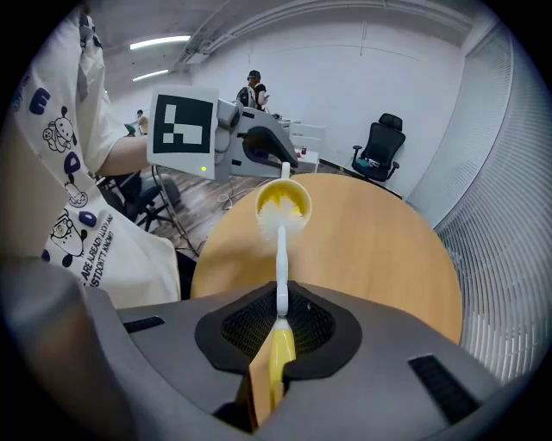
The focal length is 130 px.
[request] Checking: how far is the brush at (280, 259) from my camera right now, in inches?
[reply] 5 inches
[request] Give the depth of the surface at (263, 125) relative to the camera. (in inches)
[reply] 6 inches
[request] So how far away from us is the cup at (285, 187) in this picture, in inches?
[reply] 7 inches
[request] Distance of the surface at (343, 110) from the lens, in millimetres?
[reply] 1611 millimetres
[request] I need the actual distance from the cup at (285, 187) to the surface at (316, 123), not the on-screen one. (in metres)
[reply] 2.58 metres
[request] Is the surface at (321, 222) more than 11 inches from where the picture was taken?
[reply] Yes
